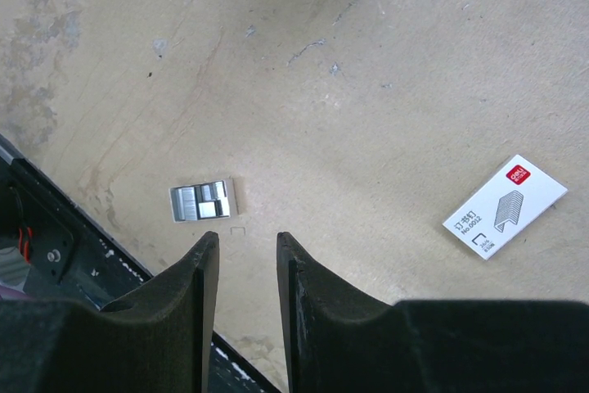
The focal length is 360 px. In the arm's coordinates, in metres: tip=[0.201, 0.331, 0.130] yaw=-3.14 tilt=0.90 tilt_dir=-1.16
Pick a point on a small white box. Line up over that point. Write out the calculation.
Small white box: at (520, 191)
Spot straight below the gripper: (322, 210)
Offset right in the image: about 0.113 m
Offset up in the image: about 0.018 m
Image right, in the arm's axes = (cos(yaw), sin(yaw)) = (cos(-3.14), sin(-3.14)) = (-1.000, -0.002)
Image up, in the arm's axes = (-sin(yaw), cos(yaw)) = (0.002, -1.000)
Move = offset right * image right + offset up * image up = 0.113 * (-1.000, -0.002) + 0.018 * (0.002, -1.000) = (-0.113, -0.018) m
New position = tip + move = (0.201, 0.331) + (-0.113, -0.018) = (0.088, 0.313) m
Distance to move = sqrt((-0.113)^2 + (-0.018)^2) = 0.114 m
Lined up to begin with (within 0.02 m)? 0.114 >= 0.02, so no
